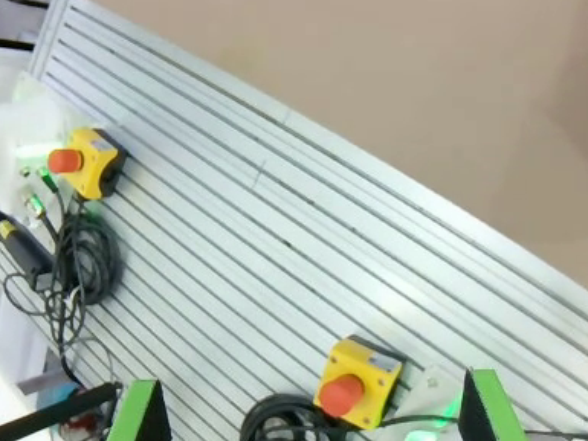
From the camera, how far is point (x=272, y=32)? [centimetres] Answer in JSON. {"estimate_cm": 49.1}
please estimate depth for point (x=527, y=244)
[centimetres] Answer in JSON. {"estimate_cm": 40.1}
Say whether point (x=156, y=254) is located less than 40 cm from the camera that shot this. Answer in JSON. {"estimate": false}
What distance separates point (x=345, y=90) from the camera? [centimetres] Answer in JSON. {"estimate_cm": 46.2}
